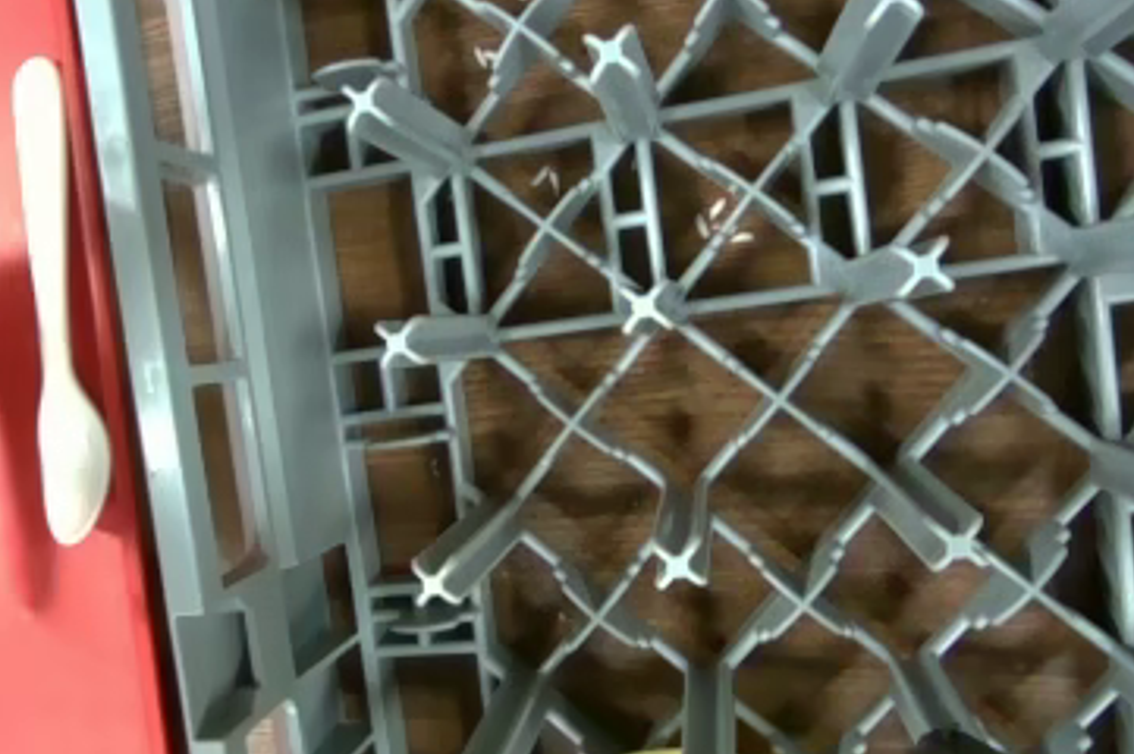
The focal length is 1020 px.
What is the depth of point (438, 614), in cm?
30.3
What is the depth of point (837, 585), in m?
0.282
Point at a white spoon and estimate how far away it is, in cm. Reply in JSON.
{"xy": [76, 466], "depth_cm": 33.4}
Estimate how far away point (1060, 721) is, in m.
0.269
